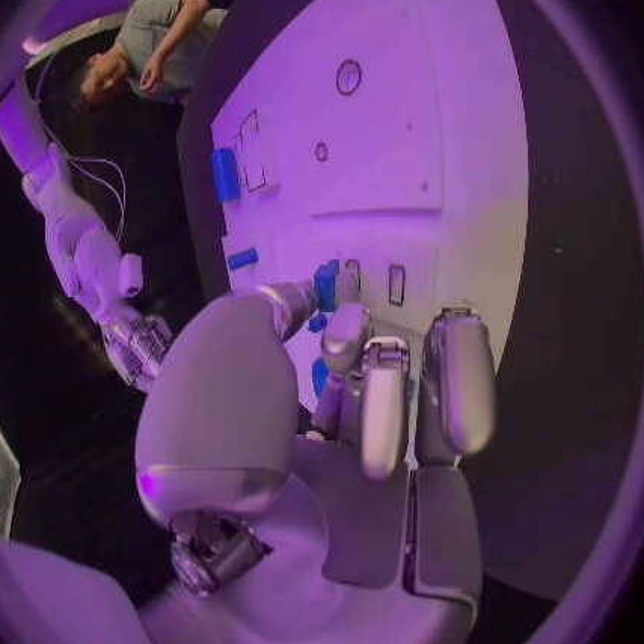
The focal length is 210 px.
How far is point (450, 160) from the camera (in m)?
0.087
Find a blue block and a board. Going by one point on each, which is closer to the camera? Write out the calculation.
Blue block: at (225, 174), depth ≈ 22.2 cm
Board: at (382, 139), depth ≈ 10.7 cm
Compare the depths: 10.7 < 22.2
Answer: board
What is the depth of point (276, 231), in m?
0.213
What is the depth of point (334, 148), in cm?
13.3
